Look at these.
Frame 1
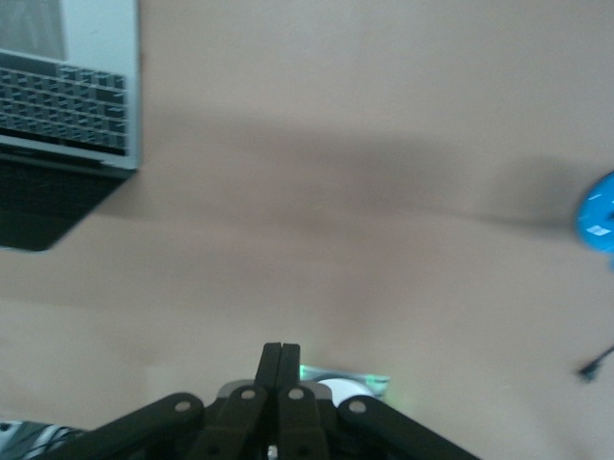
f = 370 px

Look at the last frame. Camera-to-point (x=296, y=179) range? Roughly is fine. approximately 521 mm
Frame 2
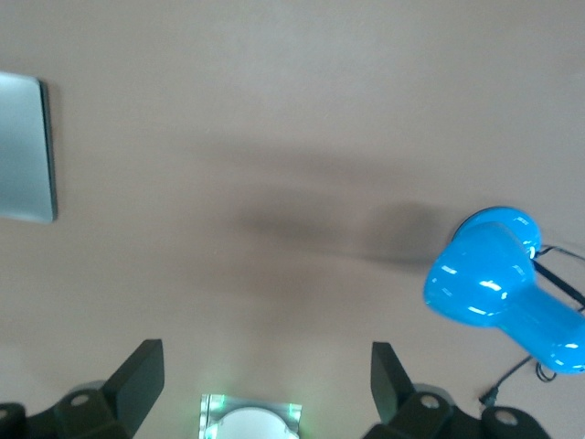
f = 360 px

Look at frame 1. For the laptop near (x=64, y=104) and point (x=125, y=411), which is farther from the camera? point (x=125, y=411)
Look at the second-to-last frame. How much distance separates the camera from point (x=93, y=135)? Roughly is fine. approximately 489 mm
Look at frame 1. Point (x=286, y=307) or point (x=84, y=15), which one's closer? point (x=84, y=15)
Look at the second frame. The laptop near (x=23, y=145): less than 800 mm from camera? yep
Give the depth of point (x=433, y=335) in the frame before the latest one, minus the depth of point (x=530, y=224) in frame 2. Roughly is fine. 92 mm
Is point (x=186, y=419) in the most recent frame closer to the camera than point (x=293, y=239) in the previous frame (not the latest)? nope
